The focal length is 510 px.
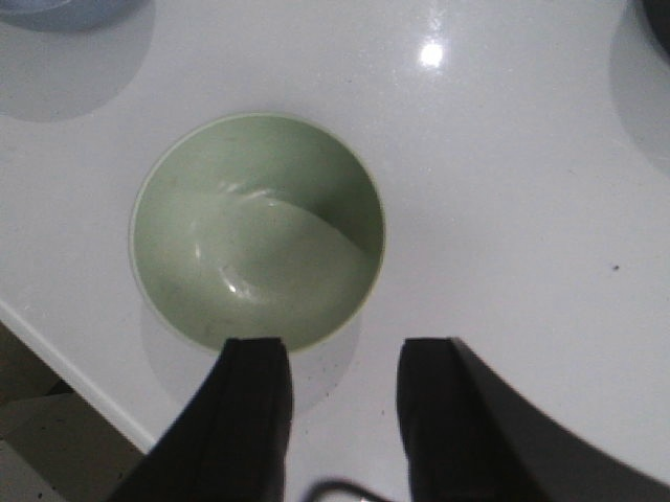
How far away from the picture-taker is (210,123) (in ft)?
0.887

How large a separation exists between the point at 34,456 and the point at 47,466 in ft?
0.076

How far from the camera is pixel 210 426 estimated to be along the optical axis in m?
0.083

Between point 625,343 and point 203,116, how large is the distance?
29.7 cm

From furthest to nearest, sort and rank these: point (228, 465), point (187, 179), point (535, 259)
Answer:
point (535, 259), point (187, 179), point (228, 465)

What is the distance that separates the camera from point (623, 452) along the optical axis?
300 mm

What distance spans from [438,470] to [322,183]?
230mm

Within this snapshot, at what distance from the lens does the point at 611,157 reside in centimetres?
32.9

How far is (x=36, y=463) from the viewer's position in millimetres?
674

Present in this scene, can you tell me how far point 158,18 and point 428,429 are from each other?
1.141ft

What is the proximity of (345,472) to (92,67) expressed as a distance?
0.304m

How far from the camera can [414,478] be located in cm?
8.8

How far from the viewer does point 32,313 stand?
1.053 ft

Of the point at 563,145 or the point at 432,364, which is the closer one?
the point at 432,364

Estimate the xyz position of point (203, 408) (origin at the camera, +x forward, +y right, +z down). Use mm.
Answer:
(87, -22, 29)

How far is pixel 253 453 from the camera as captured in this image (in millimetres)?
77

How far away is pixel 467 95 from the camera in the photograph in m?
0.338

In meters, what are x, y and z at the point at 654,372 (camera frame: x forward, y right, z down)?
(0.307, 0.191, 0.079)

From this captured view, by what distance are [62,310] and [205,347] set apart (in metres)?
0.123

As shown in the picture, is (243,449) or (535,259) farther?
(535,259)

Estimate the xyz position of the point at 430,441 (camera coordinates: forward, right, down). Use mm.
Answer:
(81, 15, 32)

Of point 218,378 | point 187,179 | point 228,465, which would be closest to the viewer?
point 228,465
